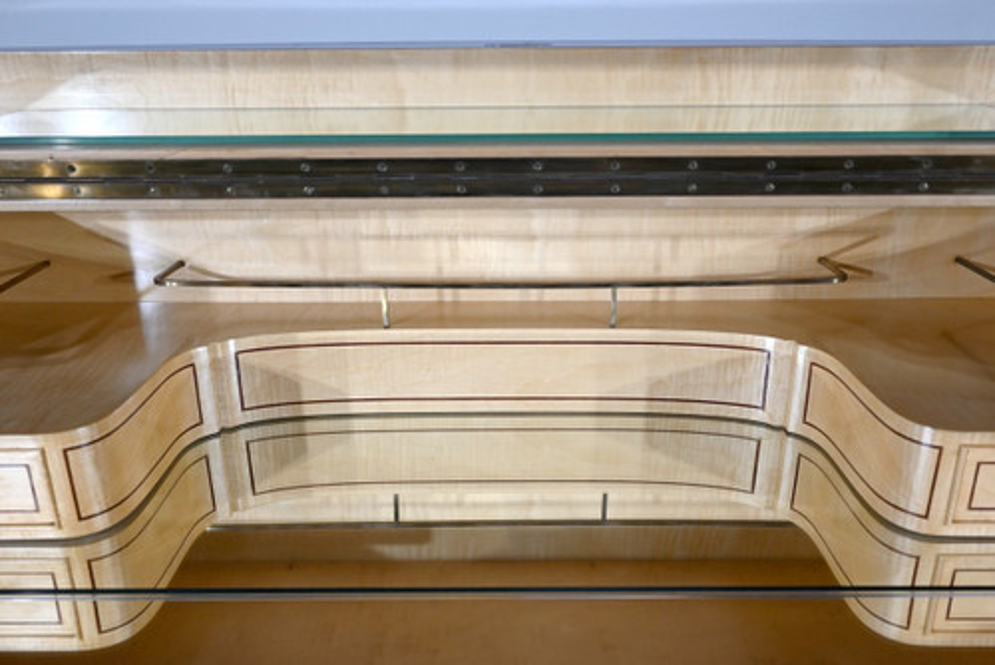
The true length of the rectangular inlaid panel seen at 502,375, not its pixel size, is 43.9 centimetres.
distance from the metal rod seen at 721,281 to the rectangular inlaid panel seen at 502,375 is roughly 20.4 centimetres
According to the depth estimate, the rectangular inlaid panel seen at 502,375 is 105.3 centimetres from the camera.
